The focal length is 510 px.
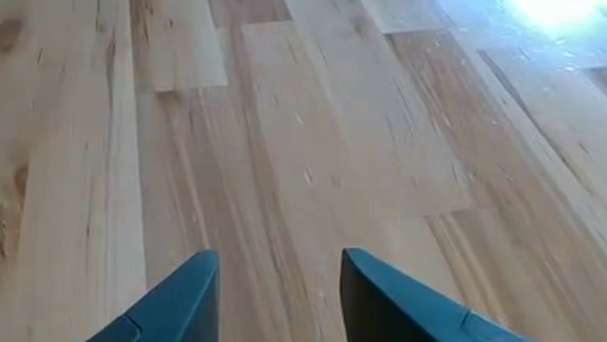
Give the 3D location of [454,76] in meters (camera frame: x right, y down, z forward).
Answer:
(0.073, -0.047, 0.263)

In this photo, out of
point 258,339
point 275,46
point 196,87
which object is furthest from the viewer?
point 275,46

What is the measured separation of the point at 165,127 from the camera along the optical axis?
216mm

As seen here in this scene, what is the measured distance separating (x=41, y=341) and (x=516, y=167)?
0.638ft

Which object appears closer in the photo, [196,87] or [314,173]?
[314,173]

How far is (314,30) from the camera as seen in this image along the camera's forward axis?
279 millimetres

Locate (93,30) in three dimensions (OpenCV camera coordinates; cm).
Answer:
(-11.1, -7.5, 25.8)

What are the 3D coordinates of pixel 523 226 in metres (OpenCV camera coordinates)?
(0.082, 0.021, 0.204)

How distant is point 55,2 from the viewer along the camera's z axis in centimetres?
27.2

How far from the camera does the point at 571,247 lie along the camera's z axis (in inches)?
7.86

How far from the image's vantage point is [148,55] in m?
0.249

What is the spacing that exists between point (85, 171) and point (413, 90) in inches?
6.14

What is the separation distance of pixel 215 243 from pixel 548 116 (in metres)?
0.167

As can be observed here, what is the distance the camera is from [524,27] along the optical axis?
0.991ft

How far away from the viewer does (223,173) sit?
202 millimetres

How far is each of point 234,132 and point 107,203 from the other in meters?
0.063

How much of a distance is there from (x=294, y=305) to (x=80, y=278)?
0.073 meters

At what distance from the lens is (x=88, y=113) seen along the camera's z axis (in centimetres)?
21.6

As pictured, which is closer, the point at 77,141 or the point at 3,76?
the point at 77,141

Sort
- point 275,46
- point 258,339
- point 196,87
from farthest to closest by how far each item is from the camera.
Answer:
point 275,46 > point 196,87 > point 258,339

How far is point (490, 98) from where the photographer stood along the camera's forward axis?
10.03 inches

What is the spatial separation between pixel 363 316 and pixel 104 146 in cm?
15.1

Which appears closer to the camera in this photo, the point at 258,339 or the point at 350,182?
the point at 258,339
